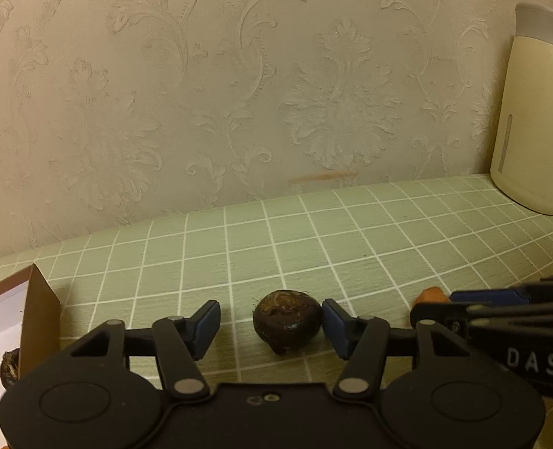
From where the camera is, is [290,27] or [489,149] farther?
[489,149]

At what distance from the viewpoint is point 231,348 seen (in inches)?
5.85

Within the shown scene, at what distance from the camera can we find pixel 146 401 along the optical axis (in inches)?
1.90

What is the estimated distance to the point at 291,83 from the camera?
0.247 metres

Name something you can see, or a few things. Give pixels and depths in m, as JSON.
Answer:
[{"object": "dark brown round fruit", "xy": [286, 320], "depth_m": 0.129}]

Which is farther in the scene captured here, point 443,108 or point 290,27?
point 443,108

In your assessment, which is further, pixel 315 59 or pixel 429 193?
pixel 429 193

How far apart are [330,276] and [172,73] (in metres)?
0.224

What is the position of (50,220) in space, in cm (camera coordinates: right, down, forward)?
(-27.7, -0.9, 26.1)

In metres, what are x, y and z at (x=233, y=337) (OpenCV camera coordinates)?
(-0.025, 0.067, 0.154)

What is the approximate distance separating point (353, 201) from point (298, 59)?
0.151 meters

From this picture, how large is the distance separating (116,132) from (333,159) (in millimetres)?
233

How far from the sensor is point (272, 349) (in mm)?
142

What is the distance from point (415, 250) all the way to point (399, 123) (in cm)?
16.4

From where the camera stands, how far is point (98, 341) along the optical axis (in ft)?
0.245

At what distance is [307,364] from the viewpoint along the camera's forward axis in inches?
5.38

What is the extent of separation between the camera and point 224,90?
0.787ft

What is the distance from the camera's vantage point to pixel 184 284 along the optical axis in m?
0.194
